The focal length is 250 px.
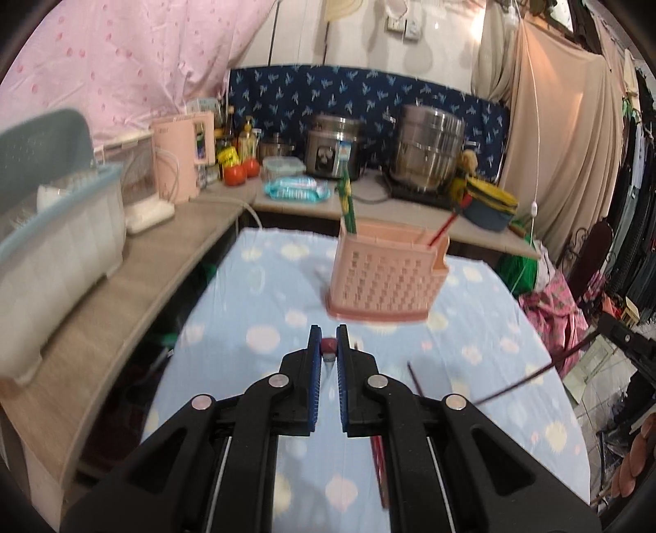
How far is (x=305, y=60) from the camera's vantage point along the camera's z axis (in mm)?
964

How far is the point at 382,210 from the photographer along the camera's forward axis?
30.13 inches

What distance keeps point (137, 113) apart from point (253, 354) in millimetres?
777

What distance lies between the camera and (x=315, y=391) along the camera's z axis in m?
0.075

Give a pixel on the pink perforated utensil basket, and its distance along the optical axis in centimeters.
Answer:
[383, 277], 35.5 centimeters

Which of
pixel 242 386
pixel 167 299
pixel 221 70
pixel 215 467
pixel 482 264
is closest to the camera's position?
pixel 215 467

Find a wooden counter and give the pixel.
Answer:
(135,279)

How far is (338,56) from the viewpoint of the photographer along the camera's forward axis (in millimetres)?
943

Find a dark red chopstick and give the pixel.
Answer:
(328, 347)

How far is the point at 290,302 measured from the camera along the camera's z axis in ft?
1.339

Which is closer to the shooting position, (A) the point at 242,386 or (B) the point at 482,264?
(A) the point at 242,386

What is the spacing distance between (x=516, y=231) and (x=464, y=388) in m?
0.873

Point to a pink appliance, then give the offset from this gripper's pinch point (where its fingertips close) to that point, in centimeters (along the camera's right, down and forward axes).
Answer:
(183,158), offset (-38.5, -31.9, 41.1)

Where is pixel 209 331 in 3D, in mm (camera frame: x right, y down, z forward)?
(-175, 96, 332)

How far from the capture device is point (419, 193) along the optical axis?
86.8 centimetres

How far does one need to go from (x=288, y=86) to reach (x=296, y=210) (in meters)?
0.752

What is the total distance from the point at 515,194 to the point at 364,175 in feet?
2.643

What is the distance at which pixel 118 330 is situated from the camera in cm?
24.4

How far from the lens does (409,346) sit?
1.197 feet

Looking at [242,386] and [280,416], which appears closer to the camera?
[280,416]

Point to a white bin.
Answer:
[58, 263]

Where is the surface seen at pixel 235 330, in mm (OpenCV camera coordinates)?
(-136, 94, 343)
